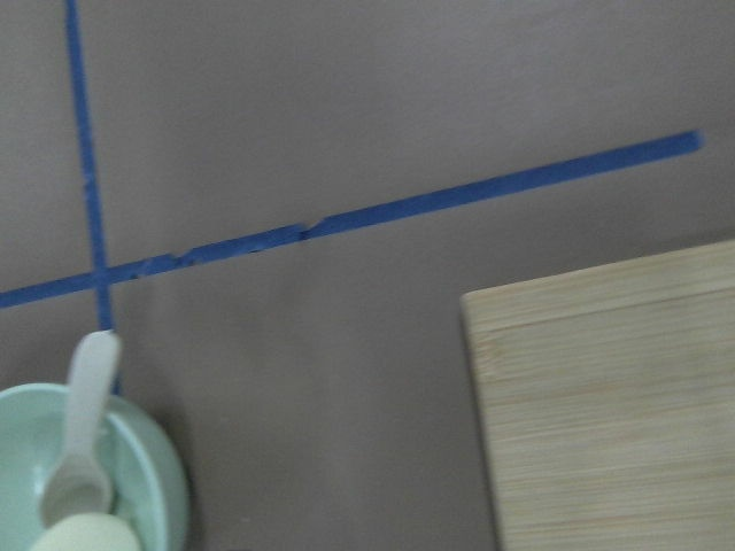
Q1. is the spot at pixel <449, 26> behind the spot at pixel <593, 490> depth-wise
(Y/N)
A1. Y

Q2. is the spot at pixel <415, 293> behind the spot at pixel <52, 206> depth-wise
(Y/N)
A2. N

Q3. Work out how far the spot at pixel <719, 261> is from the camera's viewpoint.
A3. 9.0 inches

Q4. Using depth, how far is the spot at pixel <449, 26> from the spot at pixel <719, 261>?
A4. 6.7 inches

Q5. Any idea how far the spot at pixel <52, 206> is from the spot at pixel <543, 447>?
A5. 12.1 inches

Q6. From this vantage point, how far off is the spot at pixel <543, 447>?
A6. 9.4 inches

Q7. What's the depth to the spot at pixel <559, 315>?
A7. 9.5 inches

